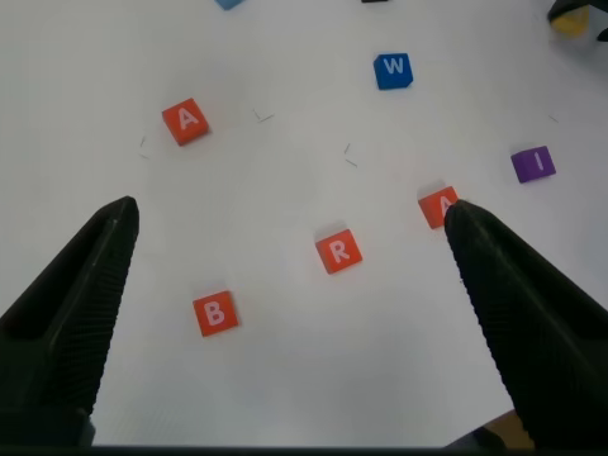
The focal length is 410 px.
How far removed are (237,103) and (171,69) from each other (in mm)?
67

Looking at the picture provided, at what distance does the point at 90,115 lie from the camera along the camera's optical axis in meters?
0.332

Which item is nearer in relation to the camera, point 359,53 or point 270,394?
point 270,394

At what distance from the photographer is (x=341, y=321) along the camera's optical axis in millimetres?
356

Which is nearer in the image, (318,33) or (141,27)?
(141,27)

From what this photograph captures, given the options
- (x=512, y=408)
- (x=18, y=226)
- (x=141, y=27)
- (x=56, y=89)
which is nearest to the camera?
(x=18, y=226)

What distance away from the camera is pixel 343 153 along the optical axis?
386mm

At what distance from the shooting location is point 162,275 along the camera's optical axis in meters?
0.325

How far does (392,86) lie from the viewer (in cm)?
40.5

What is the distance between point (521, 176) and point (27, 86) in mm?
464

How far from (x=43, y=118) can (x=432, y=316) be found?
0.379 meters

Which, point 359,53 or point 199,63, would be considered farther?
point 359,53

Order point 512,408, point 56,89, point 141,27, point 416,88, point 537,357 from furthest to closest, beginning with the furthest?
point 416,88
point 512,408
point 141,27
point 56,89
point 537,357

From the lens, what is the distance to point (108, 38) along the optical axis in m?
0.348

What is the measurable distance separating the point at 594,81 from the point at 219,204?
0.429 m

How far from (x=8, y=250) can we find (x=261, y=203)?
209mm

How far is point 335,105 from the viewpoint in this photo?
0.392 meters

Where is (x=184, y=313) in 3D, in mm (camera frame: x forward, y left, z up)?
(324, 98, -70)

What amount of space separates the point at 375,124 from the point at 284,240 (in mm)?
144

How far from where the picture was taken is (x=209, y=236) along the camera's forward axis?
0.341 meters

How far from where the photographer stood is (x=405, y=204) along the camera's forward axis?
39.2 cm

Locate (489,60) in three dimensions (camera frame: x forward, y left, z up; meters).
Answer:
(0.447, -0.191, 0.175)

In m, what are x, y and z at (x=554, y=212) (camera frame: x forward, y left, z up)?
(0.432, -0.245, 0.016)
